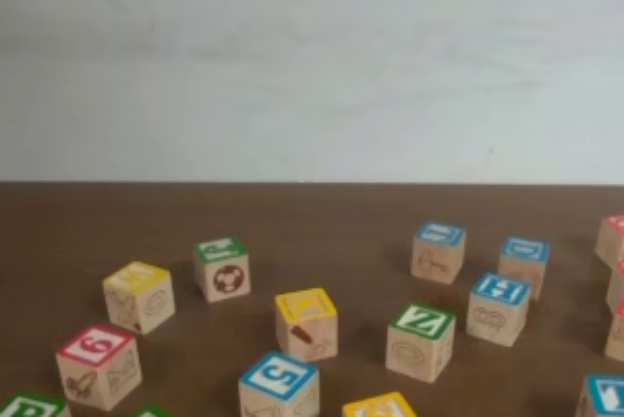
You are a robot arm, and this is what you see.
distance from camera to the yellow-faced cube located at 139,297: 41.0 cm.
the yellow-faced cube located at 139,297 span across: 3.9 cm.
